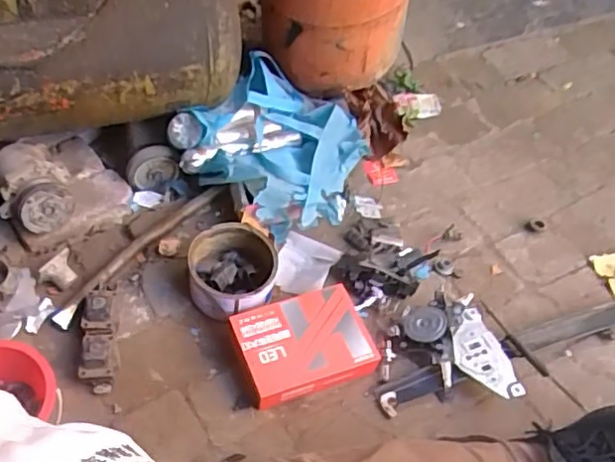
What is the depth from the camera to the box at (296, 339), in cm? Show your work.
Opposite edges: (243, 366), (366, 325)
Actual span across the line of sight ≈ 21.5 cm
Span in pixels = sqrt((366 - 243)^2 + (366 - 325)^2) = 130 px
Focal length ≈ 600 px
Distance from the camera = focal length * actual span / span in pixels = 600 * 21.5 / 130 = 99.2 cm
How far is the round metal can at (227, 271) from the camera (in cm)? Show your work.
Opposite edges: (225, 222), (225, 320)
Actual span across the line of sight ≈ 17.1 cm
Span in pixels = 320 - 222 = 98 px
Distance from the camera = focal length * actual span / span in pixels = 600 * 17.1 / 98 = 104.7 cm
